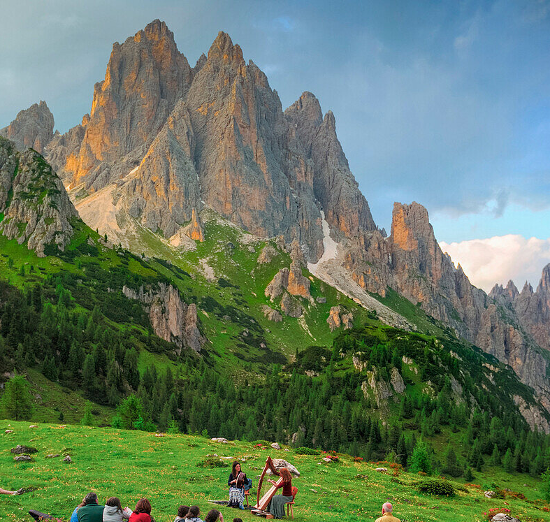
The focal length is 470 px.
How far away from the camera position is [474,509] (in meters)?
42.4

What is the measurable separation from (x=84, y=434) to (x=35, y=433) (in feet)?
17.9

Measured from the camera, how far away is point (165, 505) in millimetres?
29606

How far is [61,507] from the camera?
91.1ft

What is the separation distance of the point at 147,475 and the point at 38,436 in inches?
766

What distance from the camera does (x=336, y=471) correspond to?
158ft

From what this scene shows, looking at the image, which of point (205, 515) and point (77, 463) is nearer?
point (205, 515)

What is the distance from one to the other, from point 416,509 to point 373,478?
894 centimetres

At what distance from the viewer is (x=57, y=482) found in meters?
33.1

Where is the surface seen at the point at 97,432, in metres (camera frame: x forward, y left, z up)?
(55.38, 21.93, -21.37)

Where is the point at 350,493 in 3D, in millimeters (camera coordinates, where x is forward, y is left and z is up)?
(39156, -6408, -20089)

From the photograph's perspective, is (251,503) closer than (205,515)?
No

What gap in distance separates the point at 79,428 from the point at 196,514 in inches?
1604

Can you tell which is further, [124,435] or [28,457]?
[124,435]

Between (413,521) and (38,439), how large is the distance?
125 feet

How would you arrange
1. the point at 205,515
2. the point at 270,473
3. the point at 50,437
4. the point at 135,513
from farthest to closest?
the point at 50,437, the point at 270,473, the point at 205,515, the point at 135,513

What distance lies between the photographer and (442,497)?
45.0 m

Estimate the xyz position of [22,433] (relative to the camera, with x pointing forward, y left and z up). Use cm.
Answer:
(4977, 2827, -1953)

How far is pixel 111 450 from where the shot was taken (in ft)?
151

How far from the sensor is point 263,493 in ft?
117

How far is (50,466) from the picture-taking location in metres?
38.4

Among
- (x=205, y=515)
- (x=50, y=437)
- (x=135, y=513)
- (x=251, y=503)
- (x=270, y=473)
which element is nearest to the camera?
(x=135, y=513)

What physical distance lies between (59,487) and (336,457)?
36.4m
